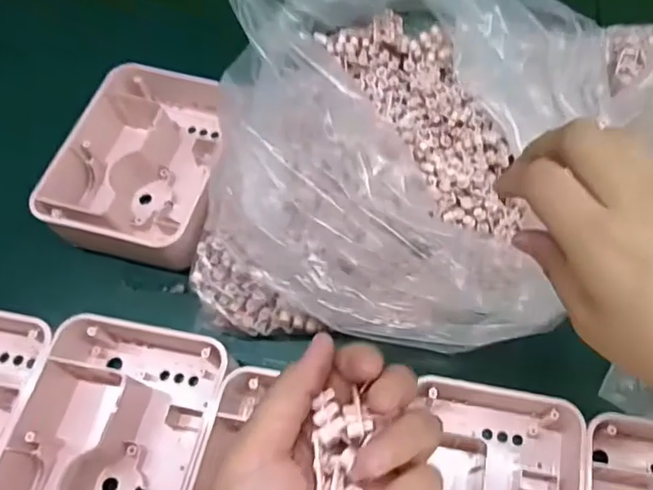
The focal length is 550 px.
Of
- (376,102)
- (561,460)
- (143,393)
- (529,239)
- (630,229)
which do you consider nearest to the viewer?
(630,229)

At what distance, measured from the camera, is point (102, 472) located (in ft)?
1.06

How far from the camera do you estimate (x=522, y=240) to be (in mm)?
232

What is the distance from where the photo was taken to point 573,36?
30.3 cm

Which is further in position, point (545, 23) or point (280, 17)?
point (280, 17)

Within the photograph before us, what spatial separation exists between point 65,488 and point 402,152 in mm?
264

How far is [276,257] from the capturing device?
307 millimetres

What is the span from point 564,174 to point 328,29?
0.27m

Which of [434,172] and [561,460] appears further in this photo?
[434,172]

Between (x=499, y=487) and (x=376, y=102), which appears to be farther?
(x=376, y=102)

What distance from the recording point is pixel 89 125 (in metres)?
0.39

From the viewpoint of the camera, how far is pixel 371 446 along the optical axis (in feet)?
0.61

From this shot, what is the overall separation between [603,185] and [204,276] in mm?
237

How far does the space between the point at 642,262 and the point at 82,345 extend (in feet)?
1.00

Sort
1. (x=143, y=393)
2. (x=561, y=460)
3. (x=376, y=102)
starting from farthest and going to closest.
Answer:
1. (x=376, y=102)
2. (x=143, y=393)
3. (x=561, y=460)

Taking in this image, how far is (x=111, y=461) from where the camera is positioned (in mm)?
323

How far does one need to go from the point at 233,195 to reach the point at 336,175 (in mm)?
63

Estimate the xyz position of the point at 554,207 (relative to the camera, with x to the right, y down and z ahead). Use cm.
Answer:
(8.6, -1.4, 19.7)

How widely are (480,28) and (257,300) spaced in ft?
0.71

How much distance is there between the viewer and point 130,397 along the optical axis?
0.34 m

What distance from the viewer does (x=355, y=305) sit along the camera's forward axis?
0.29 m

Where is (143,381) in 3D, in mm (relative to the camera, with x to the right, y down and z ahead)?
(-105, 80, 343)

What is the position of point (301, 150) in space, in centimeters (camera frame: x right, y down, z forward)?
(-1.4, -5.9, 34.9)
